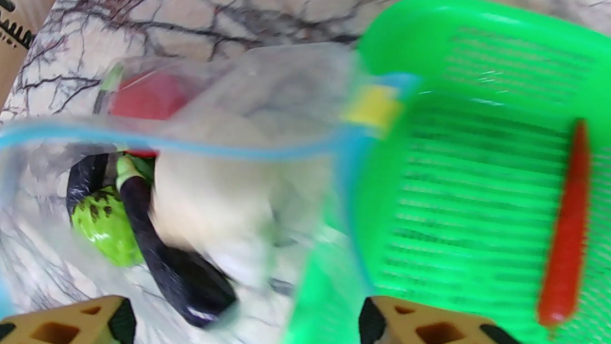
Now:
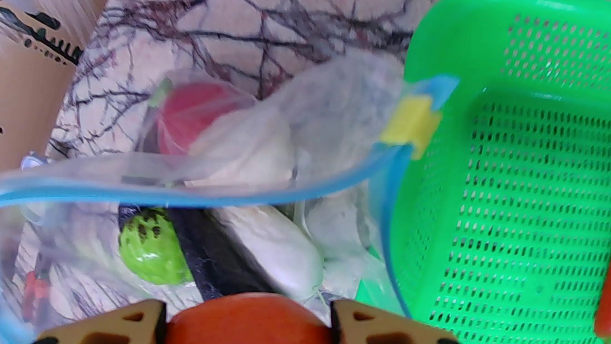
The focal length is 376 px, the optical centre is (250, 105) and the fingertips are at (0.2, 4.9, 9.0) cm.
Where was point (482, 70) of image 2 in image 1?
[426, 74]
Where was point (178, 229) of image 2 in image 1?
[129, 210]
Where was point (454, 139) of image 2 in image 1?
[395, 137]
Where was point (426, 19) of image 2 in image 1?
[376, 23]
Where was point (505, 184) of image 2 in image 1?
[445, 180]
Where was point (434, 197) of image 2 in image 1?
[373, 189]
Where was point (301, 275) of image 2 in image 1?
[251, 258]
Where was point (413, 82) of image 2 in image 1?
[371, 75]
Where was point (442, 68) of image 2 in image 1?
[390, 67]
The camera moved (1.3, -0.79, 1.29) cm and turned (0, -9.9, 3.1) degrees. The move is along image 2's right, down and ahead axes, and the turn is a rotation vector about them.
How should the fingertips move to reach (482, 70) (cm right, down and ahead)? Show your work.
Match in image 1: (426, 74)
Lens distortion: too large to triangulate
Estimated depth ~ 23.4 cm
Right of the camera ~ 17.2 cm
Down from the camera ~ -2.6 cm
From the fingertips = (right, down, depth) - fingertips = (17.2, -2.6, 23.4) - (0.2, 4.9, 9.0) = (17.0, -7.5, 14.4) cm
Between the fingers? no
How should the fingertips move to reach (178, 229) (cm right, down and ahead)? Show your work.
Match in image 1: (129, 210)
Lens distortion: too large to triangulate
Estimated depth ~ 25.8 cm
Right of the camera ~ -5.2 cm
Down from the camera ~ 9.0 cm
From the fingertips = (right, down, depth) - fingertips = (-5.2, 9.0, 25.8) - (0.2, 4.9, 9.0) = (-5.4, 4.1, 16.8) cm
Between the fingers? no
